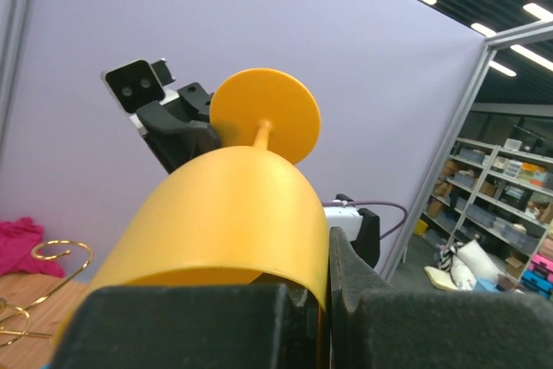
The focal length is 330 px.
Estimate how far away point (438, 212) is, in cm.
607.0
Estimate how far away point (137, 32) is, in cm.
73.5
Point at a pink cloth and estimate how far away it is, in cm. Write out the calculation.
Position in the image: (17, 234)
Edges: (27, 217), (29, 272)
Apparent size = sqrt((29 - 27)^2 + (272 - 217)^2) = 55 px
Real size: about 13.4 cm
Distance from the camera = focal length * real size / apparent size = 330 * 13.4 / 55 = 80.4 cm
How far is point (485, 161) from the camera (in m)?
5.20
